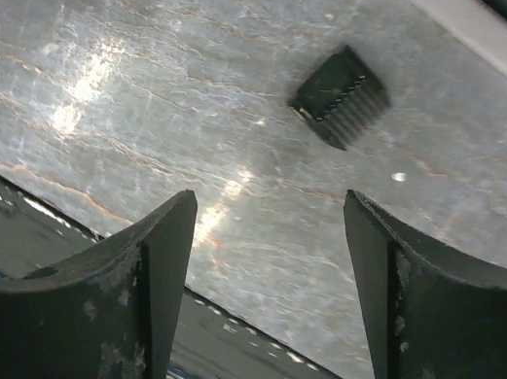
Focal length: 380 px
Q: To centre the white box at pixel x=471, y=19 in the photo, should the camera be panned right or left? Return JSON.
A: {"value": "right"}
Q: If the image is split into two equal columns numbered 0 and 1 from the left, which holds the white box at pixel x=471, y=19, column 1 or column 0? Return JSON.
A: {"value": "column 1"}
